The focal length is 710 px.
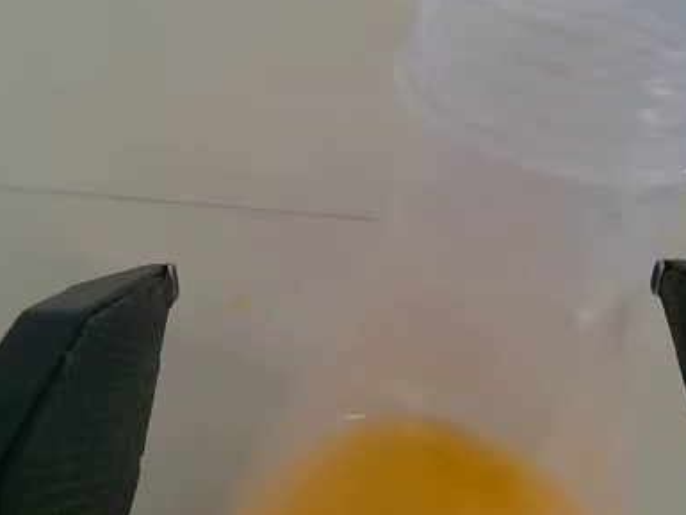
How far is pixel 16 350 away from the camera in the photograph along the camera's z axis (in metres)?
0.070

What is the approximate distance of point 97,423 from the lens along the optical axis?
0.073 m

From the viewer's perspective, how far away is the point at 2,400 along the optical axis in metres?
0.063

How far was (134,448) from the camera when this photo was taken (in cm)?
8.5

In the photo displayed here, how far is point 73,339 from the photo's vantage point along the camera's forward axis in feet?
0.231

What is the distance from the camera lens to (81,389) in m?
0.070
